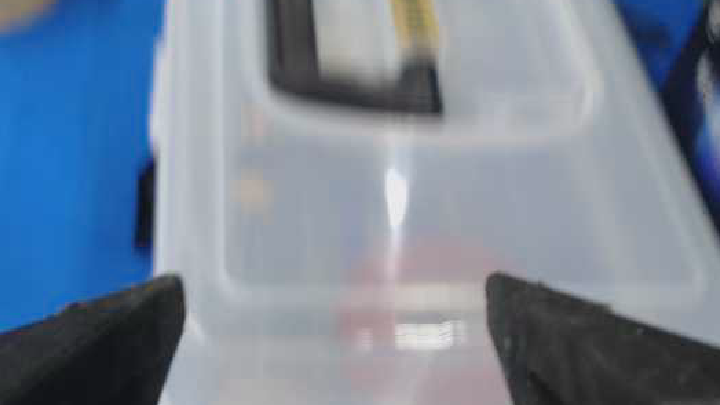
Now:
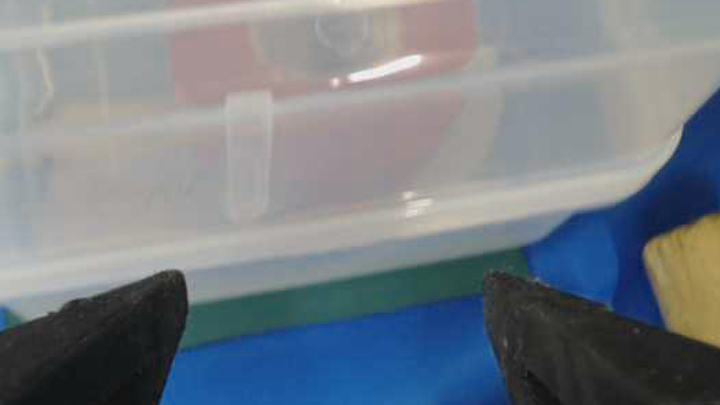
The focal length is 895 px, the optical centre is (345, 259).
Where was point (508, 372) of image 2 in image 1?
on the gripper
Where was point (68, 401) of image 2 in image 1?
on the gripper
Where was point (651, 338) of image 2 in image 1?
on the gripper
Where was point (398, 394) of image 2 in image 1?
out of view
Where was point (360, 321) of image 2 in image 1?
out of view
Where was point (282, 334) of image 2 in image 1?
out of view
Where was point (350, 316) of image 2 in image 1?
out of view
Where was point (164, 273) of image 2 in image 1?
on the gripper
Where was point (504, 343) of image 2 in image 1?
on the gripper
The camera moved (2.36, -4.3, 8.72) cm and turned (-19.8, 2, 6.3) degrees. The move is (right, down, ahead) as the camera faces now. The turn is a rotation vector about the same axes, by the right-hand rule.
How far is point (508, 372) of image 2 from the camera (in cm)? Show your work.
Match in image 1: it moves with the camera, so can't triangulate
Estimated depth ≈ 14.4 cm
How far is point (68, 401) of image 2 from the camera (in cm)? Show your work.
Match in image 1: it moves with the camera, so can't triangulate
Estimated depth ≈ 10.3 cm
